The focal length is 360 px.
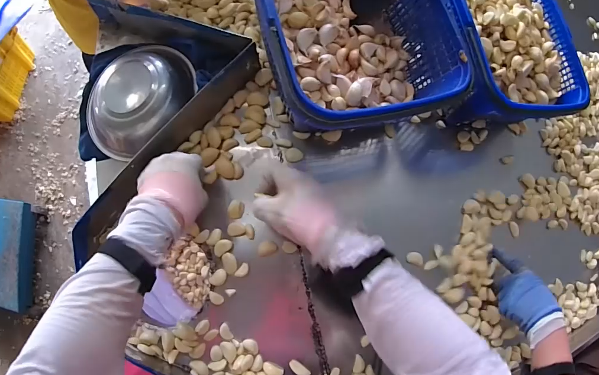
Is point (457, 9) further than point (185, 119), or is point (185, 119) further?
point (185, 119)

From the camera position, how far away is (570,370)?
1.081ft

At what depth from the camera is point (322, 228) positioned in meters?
0.38

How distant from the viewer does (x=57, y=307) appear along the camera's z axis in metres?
0.26

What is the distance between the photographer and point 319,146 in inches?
21.34

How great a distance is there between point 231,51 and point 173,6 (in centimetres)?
19.3

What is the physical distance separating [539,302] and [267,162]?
450mm

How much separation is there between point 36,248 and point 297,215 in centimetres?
130.0

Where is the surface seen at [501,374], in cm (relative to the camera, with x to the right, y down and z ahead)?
(19.2, 18.2, 27.4)

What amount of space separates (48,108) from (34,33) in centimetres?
50.7

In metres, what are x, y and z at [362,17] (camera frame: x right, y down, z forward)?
(0.091, -0.248, 0.481)

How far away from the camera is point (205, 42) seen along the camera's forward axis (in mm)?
492

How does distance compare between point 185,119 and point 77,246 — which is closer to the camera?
point 77,246

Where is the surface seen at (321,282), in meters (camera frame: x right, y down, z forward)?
(0.026, 0.113, 0.421)

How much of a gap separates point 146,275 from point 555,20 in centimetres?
70.5

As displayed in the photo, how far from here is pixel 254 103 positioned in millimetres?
523

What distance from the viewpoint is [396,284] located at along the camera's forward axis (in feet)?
1.16

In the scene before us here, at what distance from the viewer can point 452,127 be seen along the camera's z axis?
55.8cm

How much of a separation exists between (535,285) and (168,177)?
0.52 metres

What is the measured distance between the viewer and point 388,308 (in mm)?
346
